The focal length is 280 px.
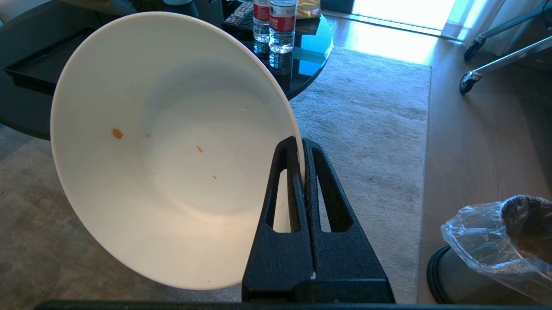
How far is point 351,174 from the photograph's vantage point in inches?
39.74

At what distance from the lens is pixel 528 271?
19.53 inches

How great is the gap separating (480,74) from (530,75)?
20.08 inches

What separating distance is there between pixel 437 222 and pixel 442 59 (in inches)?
43.26

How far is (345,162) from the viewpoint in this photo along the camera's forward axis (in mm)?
1047

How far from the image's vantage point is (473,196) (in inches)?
38.25

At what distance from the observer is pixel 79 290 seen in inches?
28.93

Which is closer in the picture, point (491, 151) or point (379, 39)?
point (491, 151)

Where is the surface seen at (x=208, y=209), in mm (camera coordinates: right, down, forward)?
(-44, 34, 180)

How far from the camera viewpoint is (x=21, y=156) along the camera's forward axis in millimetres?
1040

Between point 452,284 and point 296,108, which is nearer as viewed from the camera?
point 452,284

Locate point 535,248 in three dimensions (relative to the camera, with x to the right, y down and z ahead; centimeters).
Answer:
(60.1, 21.1, 63.6)

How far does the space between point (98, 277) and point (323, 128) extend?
917 mm

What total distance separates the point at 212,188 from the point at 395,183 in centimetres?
93.7

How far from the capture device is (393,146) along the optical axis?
3.633ft

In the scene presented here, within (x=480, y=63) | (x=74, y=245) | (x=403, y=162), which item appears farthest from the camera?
(x=480, y=63)

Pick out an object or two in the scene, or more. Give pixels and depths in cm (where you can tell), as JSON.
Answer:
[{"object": "dish", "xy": [172, 146]}, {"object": "rug", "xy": [366, 129], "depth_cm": 116.7}, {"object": "bin", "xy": [496, 254], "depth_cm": 52.6}]

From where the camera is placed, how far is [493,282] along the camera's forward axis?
1.923 feet
